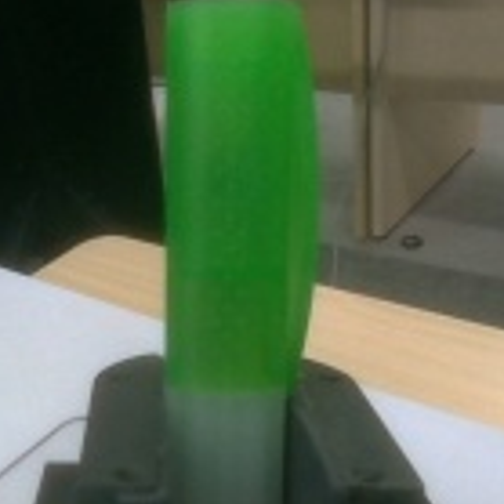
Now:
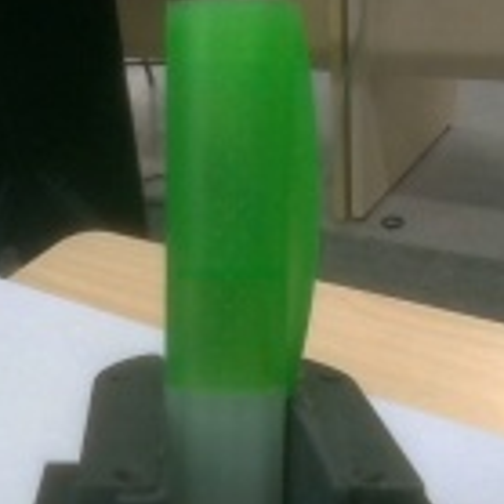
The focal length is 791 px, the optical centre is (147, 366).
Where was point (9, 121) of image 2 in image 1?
[39, 135]
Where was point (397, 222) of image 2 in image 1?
[416, 242]
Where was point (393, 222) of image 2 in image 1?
[412, 242]
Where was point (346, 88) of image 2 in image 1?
[367, 111]
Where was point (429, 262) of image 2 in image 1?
[446, 281]
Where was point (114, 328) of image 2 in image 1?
[127, 322]
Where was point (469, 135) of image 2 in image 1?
[490, 158]
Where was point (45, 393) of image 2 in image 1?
[63, 377]
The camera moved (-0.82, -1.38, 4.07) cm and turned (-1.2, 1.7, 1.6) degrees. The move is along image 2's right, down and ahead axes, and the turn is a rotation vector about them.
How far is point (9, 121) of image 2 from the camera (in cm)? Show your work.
Same point in image 1: (39, 135)
Lens distortion: small
Without the rotation = (39, 135) rotated by (1.2, -1.7, -1.6) degrees = (7, 119)
Shift in x = 7 - 9 = -2 px, too small to triangulate
Depth ~ 120.5 cm
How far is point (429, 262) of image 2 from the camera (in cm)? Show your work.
Same point in image 1: (446, 281)
Lens distortion: small
Without the rotation = (446, 281) rotated by (1.2, -1.7, -1.6) degrees = (418, 257)
Shift in x = 418 - 429 = -11 px
Pixels from centre = 418 - 147 = 271 px
Depth = (focal length * move right - pixels from centre * move ahead) / shift = (791 * (-0.82) - 271 * 4.07) / (-11) = (-648.62 - 1102.97) / (-11) = -1751.59 / (-11) = 159.2 cm
